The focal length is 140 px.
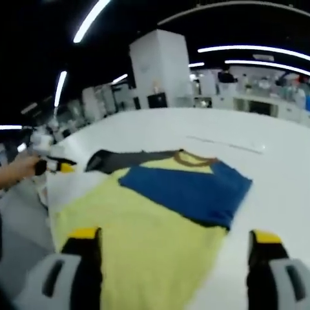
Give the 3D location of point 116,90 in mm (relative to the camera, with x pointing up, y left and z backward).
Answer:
(3052, 1865, -5706)

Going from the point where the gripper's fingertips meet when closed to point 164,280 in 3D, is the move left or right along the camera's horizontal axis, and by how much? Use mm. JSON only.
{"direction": "left", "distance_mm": 22}

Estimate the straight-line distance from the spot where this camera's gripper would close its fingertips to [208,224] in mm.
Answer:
103

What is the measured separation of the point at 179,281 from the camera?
0.119 metres

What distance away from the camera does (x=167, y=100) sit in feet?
8.958

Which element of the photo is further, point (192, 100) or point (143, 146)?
point (192, 100)

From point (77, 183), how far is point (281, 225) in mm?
568

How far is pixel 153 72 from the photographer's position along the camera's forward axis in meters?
2.615

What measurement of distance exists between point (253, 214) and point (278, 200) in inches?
2.90

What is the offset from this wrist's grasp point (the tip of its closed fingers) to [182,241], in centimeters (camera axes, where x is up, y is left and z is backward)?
(-6.7, -1.2, -5.9)

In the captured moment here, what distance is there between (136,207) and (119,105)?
6386mm

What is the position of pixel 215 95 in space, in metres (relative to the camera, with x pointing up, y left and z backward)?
(1.087, -1.022, -2.070)

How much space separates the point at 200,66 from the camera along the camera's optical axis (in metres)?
5.099

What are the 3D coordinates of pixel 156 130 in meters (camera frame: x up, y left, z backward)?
(0.132, -0.007, -0.718)

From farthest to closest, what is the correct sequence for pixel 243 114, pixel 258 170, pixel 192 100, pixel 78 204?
pixel 192 100 → pixel 243 114 → pixel 78 204 → pixel 258 170

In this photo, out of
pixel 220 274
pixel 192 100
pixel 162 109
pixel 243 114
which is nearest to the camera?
pixel 220 274

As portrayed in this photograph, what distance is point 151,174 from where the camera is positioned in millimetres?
354

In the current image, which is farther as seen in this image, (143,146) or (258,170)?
(143,146)

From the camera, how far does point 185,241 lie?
6.90 inches

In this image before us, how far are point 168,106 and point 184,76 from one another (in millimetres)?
953

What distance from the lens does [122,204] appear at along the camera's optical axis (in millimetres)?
284

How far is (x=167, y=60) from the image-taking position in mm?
2432

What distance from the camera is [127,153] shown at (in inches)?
20.49

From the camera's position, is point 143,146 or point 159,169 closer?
point 159,169

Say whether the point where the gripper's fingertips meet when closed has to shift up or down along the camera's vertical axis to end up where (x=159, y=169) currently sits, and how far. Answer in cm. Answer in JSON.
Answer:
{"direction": "up", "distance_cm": 2.6}

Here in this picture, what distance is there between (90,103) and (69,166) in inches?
228.06

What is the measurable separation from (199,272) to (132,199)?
207 mm
